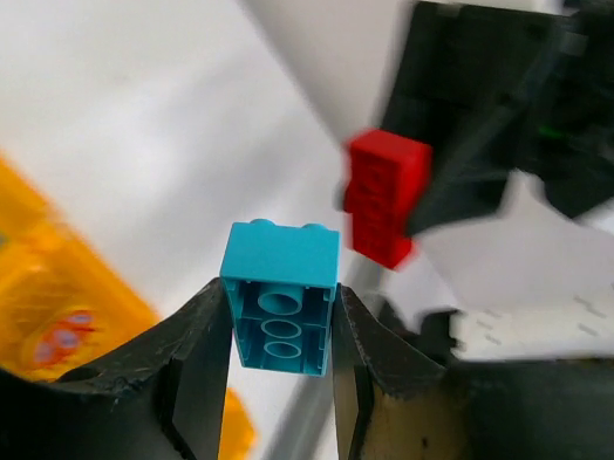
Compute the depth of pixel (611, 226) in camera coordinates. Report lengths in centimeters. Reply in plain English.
36.5cm from the camera.
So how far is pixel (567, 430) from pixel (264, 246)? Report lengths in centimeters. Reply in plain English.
Estimated: 10.3cm.
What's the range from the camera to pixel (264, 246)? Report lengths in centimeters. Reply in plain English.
Its depth is about 12.9cm.
